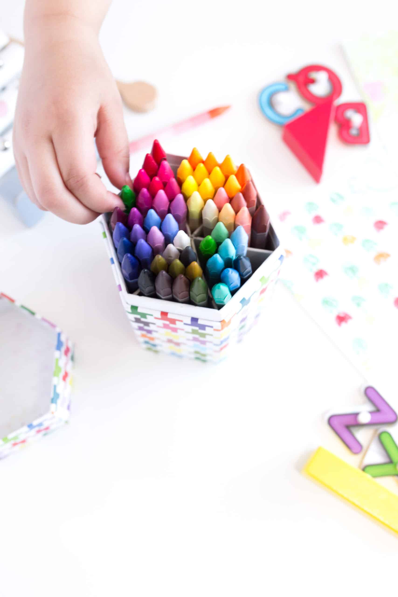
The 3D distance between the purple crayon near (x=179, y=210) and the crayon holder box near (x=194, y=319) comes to 6.7 centimetres.
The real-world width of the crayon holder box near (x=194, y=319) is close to 9.2 centimetres.
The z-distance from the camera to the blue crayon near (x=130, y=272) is 37.2 centimetres.
